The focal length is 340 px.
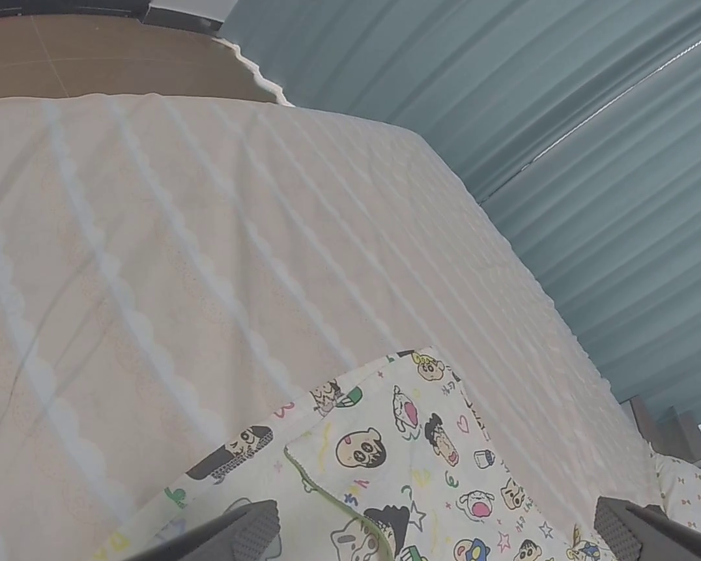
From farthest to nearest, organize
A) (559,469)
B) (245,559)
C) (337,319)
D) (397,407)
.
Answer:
(559,469), (337,319), (397,407), (245,559)

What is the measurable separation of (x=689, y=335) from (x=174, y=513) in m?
1.838

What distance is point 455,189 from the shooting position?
104.3 cm

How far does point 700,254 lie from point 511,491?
4.664 ft

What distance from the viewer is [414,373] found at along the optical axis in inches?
14.69

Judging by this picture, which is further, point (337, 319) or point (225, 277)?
point (337, 319)

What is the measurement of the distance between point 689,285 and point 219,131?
5.540 feet

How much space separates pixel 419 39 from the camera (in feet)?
4.177

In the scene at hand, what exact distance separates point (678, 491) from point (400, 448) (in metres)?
1.364

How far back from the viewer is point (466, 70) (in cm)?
122.3

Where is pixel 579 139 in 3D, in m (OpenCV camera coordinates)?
(0.845, -0.588, 1.085)

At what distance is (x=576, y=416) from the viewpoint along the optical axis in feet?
1.980

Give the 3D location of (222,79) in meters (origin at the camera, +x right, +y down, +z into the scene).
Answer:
(-0.635, -0.949, 1.518)

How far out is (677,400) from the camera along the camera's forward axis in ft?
3.758

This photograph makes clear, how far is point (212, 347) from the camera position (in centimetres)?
25.9

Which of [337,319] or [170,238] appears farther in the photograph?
[337,319]

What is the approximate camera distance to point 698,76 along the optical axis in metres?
0.756

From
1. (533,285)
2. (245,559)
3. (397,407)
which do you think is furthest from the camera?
(533,285)

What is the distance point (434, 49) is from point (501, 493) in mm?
1546

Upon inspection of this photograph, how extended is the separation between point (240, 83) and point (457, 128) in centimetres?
106.8

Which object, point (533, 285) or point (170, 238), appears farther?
point (533, 285)

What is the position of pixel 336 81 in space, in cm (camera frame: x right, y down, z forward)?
(-9.9, -92.8, 151.3)

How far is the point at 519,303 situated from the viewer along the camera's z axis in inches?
31.42
